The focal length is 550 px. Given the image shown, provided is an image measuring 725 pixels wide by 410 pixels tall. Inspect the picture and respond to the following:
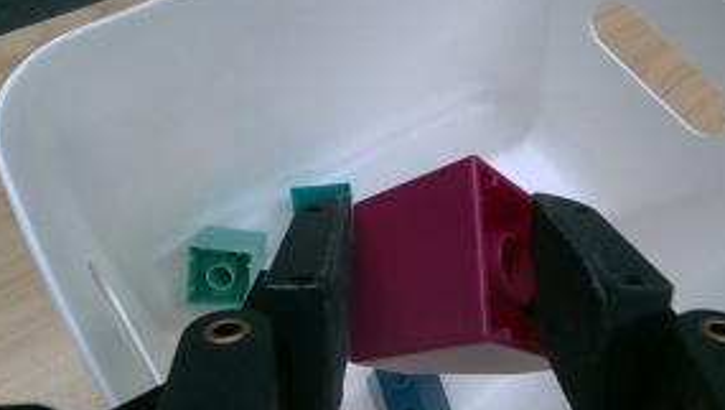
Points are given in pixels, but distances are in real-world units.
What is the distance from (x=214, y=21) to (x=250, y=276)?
0.393ft

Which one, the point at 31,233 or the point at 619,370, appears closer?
the point at 619,370

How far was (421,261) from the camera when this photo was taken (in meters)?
0.098

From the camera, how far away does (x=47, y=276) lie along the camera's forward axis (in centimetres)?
13.3

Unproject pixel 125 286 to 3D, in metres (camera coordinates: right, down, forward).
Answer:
(-0.101, 0.035, 0.241)

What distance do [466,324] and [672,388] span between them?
0.102 ft

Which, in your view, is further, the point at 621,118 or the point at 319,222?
the point at 621,118

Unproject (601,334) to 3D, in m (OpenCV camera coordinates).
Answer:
(0.032, 0.017, 0.072)

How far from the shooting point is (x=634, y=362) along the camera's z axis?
2.85 inches

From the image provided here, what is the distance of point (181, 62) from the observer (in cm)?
20.1

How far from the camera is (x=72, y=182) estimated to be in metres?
0.196

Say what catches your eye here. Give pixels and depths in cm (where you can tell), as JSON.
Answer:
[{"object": "white rectangular plastic bin", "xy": [662, 176], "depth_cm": 27.7}, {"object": "large magenta plastic building brick", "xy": [426, 268], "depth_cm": 9.7}, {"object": "blue brick", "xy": [415, 401], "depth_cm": 24.2}, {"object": "darker teal brick", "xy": [319, 197]}, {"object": "light green studded brick", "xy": [225, 263], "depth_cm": 26.1}]

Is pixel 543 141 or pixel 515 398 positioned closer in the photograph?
pixel 515 398

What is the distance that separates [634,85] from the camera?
0.267 meters

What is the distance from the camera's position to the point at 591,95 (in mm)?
292

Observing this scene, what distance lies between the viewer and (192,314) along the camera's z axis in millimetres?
274

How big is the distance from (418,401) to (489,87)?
0.633 ft

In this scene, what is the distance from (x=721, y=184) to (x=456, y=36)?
14.9cm
